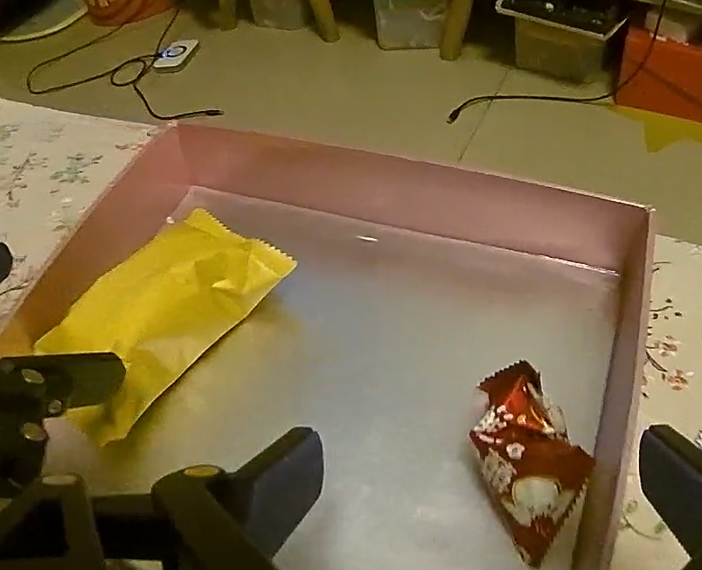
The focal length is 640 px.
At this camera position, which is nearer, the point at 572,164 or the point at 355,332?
the point at 355,332

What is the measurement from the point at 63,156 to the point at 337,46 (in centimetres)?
78.2

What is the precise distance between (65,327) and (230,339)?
0.079m

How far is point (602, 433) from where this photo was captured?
23.8cm

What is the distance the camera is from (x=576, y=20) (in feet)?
2.819

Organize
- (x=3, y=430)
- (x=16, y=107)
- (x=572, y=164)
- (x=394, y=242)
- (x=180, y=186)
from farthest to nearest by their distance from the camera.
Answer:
(x=572, y=164), (x=16, y=107), (x=180, y=186), (x=394, y=242), (x=3, y=430)

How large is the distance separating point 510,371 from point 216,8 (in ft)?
4.034

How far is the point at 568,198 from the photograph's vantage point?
0.281 meters

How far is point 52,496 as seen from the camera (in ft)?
0.274

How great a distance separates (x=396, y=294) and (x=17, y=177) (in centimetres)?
29.4

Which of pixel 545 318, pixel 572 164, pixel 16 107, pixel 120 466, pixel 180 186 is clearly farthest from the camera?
pixel 572 164

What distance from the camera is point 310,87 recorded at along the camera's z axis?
3.403 feet

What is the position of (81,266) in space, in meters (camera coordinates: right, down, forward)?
(-0.133, -0.009, 0.300)

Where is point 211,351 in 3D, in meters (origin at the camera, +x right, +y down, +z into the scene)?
(-0.066, 0.031, 0.298)

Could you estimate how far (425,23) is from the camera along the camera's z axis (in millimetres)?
1025

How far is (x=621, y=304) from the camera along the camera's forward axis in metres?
0.283

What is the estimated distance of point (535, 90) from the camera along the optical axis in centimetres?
97.0

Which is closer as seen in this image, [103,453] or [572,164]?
[103,453]

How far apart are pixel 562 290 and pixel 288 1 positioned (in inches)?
38.97

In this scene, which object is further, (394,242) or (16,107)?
(16,107)

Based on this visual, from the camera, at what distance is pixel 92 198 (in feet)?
1.266

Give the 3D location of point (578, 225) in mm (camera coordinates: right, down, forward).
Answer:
(105, -28, 289)

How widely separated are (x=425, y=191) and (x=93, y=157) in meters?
0.240
